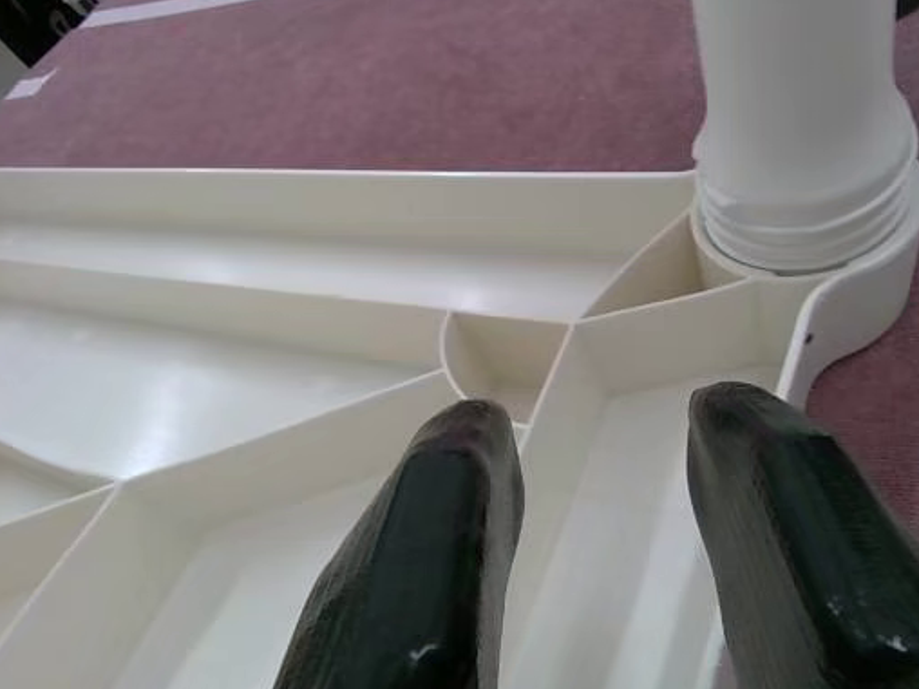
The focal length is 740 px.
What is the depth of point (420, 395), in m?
0.209
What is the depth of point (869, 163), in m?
0.164
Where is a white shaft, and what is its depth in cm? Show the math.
Pixel: (805, 147)
Edges: (708, 101), (898, 90)
Span in pixels = √((898 - 708)² + (101 - 90)²) = 190 px
True span ≈ 4.2 cm
Depth = focal length · true span / span in pixels = 740 · 4.2 / 190 = 16.4 cm
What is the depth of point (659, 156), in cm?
26.8
